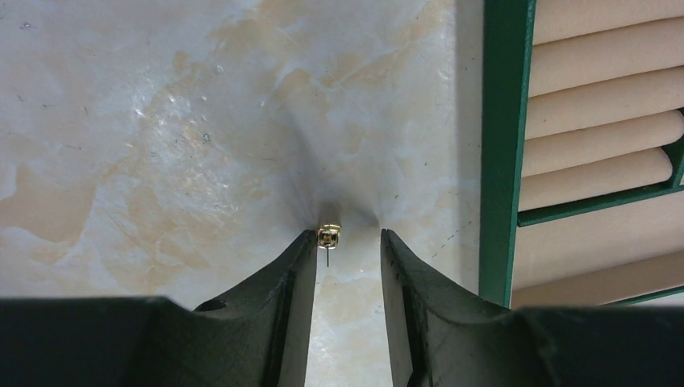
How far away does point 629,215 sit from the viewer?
17.1cm

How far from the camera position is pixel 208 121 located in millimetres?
122

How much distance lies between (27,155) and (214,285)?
0.277 feet

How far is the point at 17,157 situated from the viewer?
0.119 metres

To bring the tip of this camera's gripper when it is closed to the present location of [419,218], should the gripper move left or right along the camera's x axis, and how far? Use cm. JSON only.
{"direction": "right", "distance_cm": 3.2}

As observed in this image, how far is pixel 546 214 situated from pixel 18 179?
19.6 centimetres

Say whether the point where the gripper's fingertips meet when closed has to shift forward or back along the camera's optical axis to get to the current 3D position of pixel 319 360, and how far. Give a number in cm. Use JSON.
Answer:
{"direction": "forward", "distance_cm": 4.6}

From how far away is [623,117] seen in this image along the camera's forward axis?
119 millimetres

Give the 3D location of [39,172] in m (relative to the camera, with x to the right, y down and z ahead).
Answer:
(-0.110, -0.008, 0.123)

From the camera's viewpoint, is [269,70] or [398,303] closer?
[398,303]

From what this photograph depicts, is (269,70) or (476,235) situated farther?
(476,235)

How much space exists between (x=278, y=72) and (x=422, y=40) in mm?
50

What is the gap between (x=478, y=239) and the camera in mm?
167

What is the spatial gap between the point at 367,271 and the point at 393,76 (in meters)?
0.090

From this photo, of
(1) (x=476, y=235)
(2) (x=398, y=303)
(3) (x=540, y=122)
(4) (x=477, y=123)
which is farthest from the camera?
(1) (x=476, y=235)

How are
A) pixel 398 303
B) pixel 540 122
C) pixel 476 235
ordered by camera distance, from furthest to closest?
pixel 476 235
pixel 540 122
pixel 398 303

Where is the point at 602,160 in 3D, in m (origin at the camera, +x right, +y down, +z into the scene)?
(0.096, -0.012, 0.130)

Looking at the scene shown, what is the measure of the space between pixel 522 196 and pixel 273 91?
0.099 m

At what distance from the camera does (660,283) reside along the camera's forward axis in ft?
0.571

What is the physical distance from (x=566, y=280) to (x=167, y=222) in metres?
0.195

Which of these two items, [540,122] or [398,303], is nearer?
[398,303]

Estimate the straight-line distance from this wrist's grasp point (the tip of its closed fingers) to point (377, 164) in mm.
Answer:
35

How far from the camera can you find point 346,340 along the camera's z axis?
19.0cm

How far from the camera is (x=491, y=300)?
0.565 feet

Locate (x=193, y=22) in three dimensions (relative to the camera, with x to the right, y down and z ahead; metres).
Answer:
(-0.048, -0.053, 0.107)

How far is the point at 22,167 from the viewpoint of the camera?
121 millimetres

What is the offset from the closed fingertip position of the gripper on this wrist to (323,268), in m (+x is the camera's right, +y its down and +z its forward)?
(-0.011, 0.015, 0.013)
